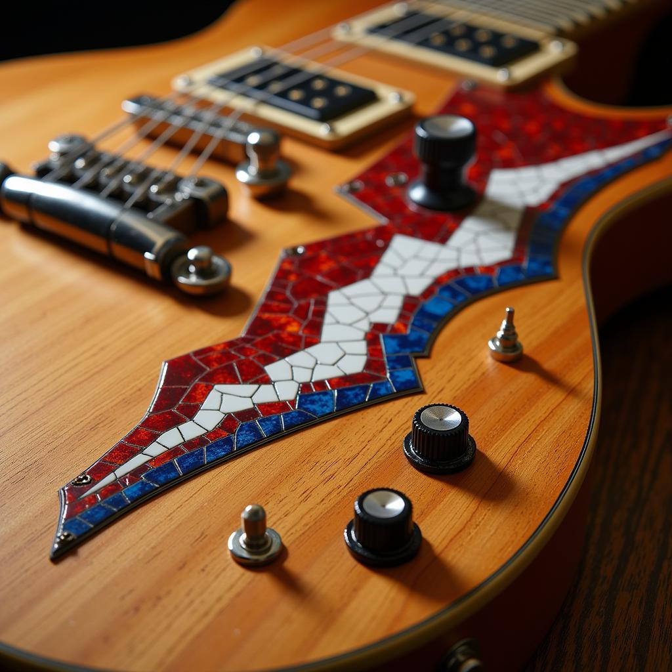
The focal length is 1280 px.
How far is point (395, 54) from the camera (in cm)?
47.9
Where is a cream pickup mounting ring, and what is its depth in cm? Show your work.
Position in the image: (298, 95)
Endpoints: (176, 77), (409, 113)
Span in the image = √((409 - 176)² + (113 - 77)²) = 236 px
Real span ≈ 8.1 cm
Distance = focal length × real span / span in the image = 1280 × 8.1 / 236 = 43.9 cm
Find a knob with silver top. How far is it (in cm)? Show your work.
Position in the image: (443, 162)
Endpoints: (440, 210), (447, 114)
Span in the image = √((447 - 440)² + (210 - 114)²) = 96 px
Real span ≈ 2.9 cm
Distance = focal length × real span / span in the image = 1280 × 2.9 / 96 = 38.7 cm
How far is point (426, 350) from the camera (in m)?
0.335
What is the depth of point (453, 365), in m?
0.332
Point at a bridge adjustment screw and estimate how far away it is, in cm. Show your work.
Position in the image: (263, 165)
Endpoints: (262, 129), (264, 197)
Span in the image = √((264 - 262)² + (197 - 129)²) = 68 px
Real span ≈ 2.1 cm
Distance = focal length × real span / span in the image = 1280 × 2.1 / 68 = 39.5 cm
